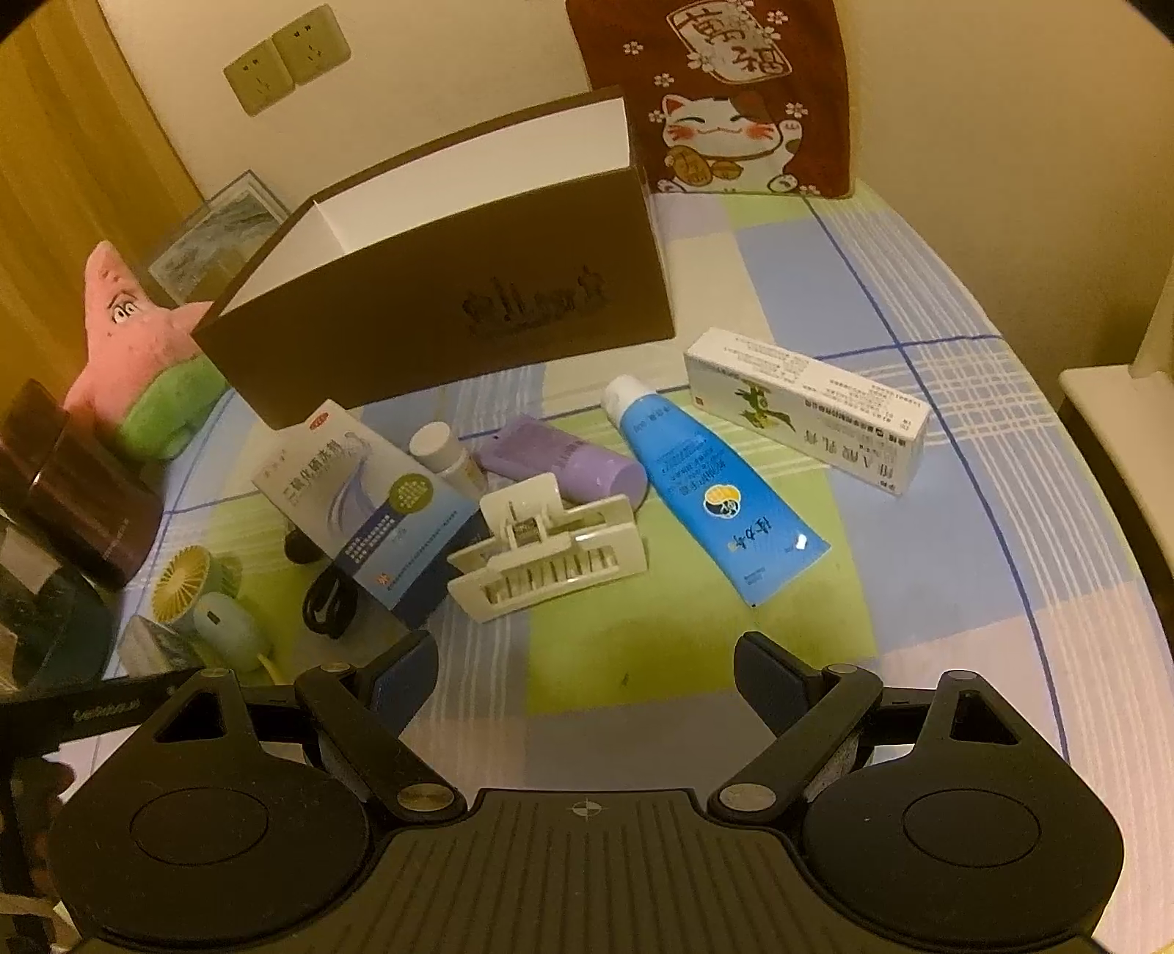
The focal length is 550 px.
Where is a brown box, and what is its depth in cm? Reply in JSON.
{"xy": [499, 246], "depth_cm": 28.0}
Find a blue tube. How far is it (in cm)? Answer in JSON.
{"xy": [731, 511], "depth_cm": 24.5}
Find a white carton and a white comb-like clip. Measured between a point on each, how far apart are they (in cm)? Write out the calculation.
White carton: at (858, 425), depth ≈ 21.9 cm
White comb-like clip: at (544, 551), depth ≈ 22.6 cm
Difference in the image plane ≈ 14.7 cm
Depth difference = 22.6 - 21.9 = 0.7 cm
Total distance = sqrt(difference in the image plane^2 + depth difference^2) = sqrt(14.7^2 + 0.7^2) = 14.7 cm
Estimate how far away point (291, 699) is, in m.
0.082
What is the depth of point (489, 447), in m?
0.315
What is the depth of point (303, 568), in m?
0.313
